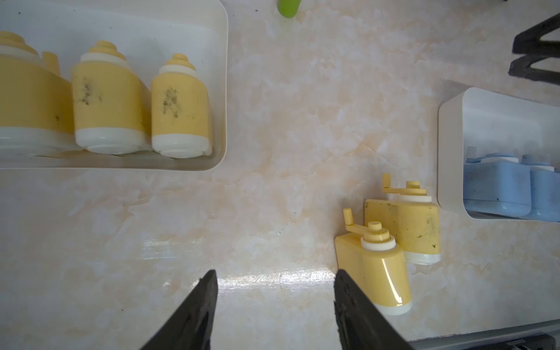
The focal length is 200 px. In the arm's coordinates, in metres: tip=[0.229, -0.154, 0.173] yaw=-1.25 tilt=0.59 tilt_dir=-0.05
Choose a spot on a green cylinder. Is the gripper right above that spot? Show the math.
Green cylinder: pixel (286, 11)
Spot straight below the gripper: (248, 222)
Error right in the image ≈ 0.051 m
Error up in the image ≈ 0.269 m
Image right, in the arm's axes = (cos(yaw), sin(yaw)) = (cos(-1.25), sin(-1.25)) = (0.315, -0.949)
Image up, in the arm's axes = (-sin(yaw), cos(yaw)) = (0.949, 0.315)
Move = error right × image right + error up × image up = 0.051 × (0.315, -0.949) + 0.269 × (0.949, 0.315) = (0.271, 0.036) m
Target = tip + move = (0.229, -0.154) + (0.271, 0.036) = (0.500, -0.118) m
Distance to move = √(0.271² + 0.036²) = 0.273 m
Lined up (within 0.02 m)? 0.273 ≥ 0.02, so no
